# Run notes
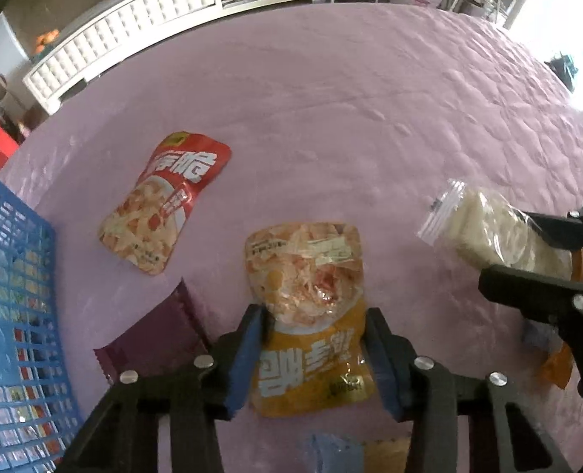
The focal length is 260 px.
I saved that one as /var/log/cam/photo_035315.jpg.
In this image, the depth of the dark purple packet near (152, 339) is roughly 4.3 inches.
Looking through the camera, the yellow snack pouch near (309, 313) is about 4.0 inches away.
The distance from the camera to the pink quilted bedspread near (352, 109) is 6.1 inches.
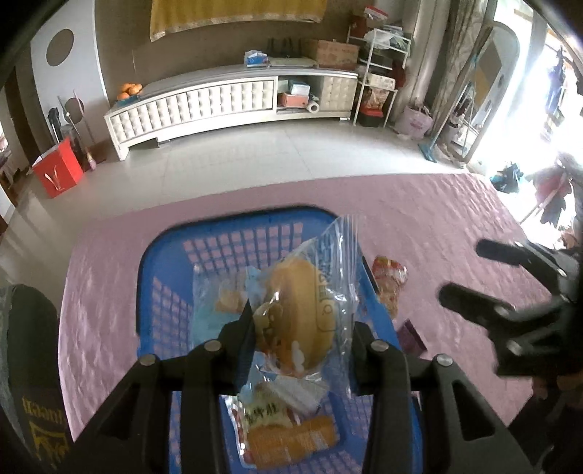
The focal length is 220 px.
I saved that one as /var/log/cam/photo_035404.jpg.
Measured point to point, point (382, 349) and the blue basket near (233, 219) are 5.7 inches apart.
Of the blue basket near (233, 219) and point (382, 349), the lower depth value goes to point (382, 349).
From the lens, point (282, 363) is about 3.5 inches away.
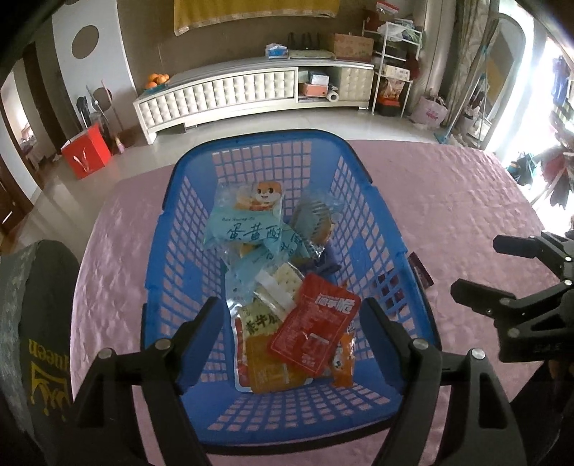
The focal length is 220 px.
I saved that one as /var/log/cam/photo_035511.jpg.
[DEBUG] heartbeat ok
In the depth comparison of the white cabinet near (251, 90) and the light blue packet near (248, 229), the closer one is the light blue packet.
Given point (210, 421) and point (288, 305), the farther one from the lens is point (288, 305).
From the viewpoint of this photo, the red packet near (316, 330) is 7.3 inches away.
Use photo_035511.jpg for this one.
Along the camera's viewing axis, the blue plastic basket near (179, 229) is 6.7 inches out.
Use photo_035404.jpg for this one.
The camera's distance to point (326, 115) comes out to 54.2 inches.
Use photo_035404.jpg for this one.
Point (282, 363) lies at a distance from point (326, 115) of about 63.8 inches.
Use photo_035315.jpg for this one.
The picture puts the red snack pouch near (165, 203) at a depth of 5.2 inches.
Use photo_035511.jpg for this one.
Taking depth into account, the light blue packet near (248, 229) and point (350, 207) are 3.8 inches apart.
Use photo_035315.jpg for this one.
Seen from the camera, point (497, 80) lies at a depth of 6.6 inches.
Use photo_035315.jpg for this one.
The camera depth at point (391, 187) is 5.3 inches.
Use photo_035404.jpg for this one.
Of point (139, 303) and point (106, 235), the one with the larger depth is point (106, 235).
